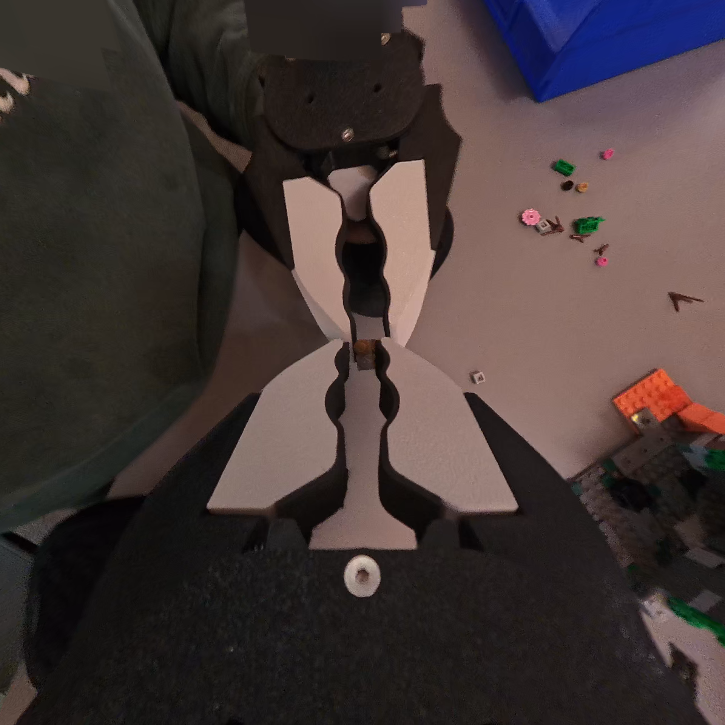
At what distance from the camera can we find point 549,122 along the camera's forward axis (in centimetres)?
28.3

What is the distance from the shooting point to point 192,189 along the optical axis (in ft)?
0.698

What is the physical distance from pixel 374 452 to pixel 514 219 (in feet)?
0.771

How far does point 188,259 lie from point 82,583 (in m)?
0.235

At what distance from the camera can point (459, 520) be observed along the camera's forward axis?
0.204 ft

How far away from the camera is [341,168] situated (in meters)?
0.159

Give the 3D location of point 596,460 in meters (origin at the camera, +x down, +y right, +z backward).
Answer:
(0.076, 0.183, -0.238)

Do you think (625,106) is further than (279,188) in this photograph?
Yes

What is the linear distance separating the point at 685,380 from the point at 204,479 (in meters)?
0.348

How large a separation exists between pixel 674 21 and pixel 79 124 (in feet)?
1.428

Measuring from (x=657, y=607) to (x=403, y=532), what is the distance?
0.572ft

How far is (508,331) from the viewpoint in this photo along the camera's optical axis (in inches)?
10.02

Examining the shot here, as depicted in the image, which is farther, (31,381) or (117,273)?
(117,273)

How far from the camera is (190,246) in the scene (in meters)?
0.214

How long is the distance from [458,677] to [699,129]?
18.15 inches

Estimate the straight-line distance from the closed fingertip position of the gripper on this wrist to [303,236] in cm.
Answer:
5.9

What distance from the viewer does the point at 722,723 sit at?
20.9cm

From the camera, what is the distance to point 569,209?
0.270 metres

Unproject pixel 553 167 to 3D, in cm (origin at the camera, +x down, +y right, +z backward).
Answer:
(-17.7, 17.3, -27.6)

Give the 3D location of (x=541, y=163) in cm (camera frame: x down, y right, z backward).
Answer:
(-18.1, 16.3, -27.7)

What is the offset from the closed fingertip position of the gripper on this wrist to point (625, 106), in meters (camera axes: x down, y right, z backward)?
(-0.231, 0.246, -0.140)

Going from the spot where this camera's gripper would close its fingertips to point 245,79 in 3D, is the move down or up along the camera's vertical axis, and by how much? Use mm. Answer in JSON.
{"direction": "up", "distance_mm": 193}

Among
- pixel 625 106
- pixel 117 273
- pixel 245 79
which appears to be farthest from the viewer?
pixel 625 106

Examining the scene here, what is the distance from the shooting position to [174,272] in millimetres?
206

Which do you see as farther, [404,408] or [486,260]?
[486,260]

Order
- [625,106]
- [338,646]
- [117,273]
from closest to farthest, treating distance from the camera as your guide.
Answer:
[338,646]
[117,273]
[625,106]

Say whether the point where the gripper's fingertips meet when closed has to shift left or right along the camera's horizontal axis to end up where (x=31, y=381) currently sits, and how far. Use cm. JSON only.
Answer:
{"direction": "left", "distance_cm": 16.9}
